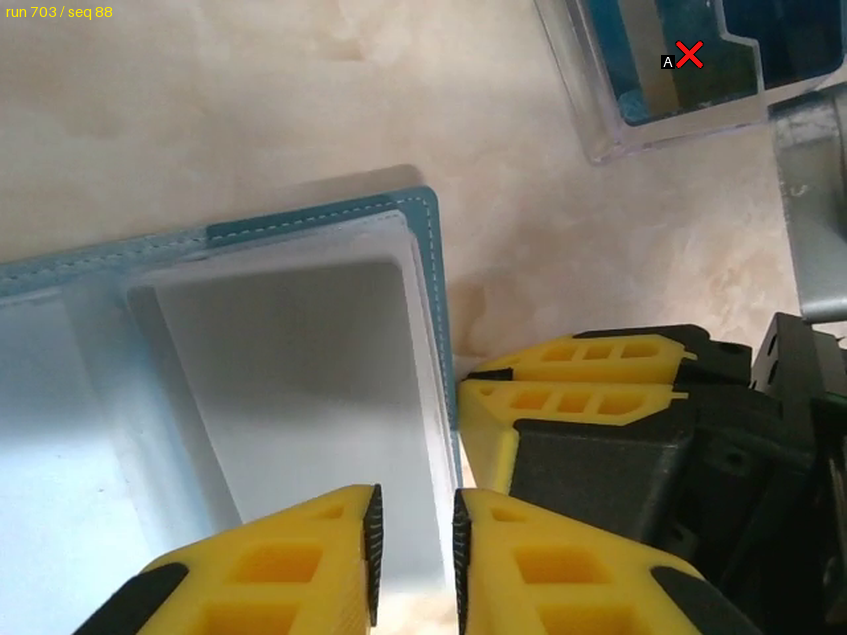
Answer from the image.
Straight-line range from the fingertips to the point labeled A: 13.6 centimeters.
